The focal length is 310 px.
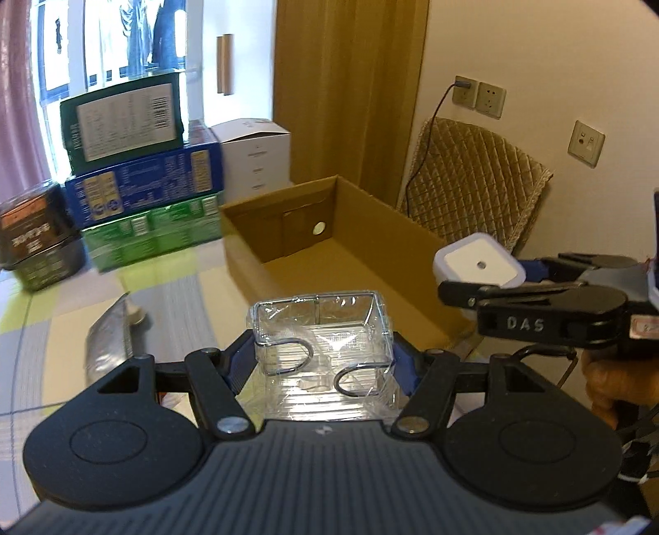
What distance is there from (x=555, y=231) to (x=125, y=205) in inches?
37.51

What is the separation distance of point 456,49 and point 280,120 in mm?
565

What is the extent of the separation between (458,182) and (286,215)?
55.7 centimetres

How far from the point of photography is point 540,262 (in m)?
0.208

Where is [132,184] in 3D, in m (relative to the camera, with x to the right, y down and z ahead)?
(-0.309, -0.127, 0.415)

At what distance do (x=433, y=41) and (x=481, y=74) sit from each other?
0.665ft

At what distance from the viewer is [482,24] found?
1.857 feet

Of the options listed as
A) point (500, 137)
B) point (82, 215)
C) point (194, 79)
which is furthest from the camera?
point (194, 79)

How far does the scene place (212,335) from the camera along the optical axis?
39.5 centimetres

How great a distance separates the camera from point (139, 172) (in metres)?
0.411

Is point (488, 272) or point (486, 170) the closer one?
point (488, 272)

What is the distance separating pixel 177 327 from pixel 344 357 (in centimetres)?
34.1

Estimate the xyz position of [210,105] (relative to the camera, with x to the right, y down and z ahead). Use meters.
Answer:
(-0.477, -0.657, 1.104)

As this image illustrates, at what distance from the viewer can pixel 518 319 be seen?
0.431 ft

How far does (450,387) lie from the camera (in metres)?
0.075

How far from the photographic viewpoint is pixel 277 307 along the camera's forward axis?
156 mm

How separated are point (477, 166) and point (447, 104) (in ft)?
0.755

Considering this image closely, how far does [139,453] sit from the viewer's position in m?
0.044

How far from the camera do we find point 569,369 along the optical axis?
0.427 m

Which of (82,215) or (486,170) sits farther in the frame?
(486,170)

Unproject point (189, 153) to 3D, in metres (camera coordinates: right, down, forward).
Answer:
(-0.217, -0.177, 0.441)

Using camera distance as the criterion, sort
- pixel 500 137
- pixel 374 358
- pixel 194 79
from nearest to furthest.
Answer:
pixel 374 358 → pixel 500 137 → pixel 194 79

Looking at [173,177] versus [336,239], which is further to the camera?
[336,239]
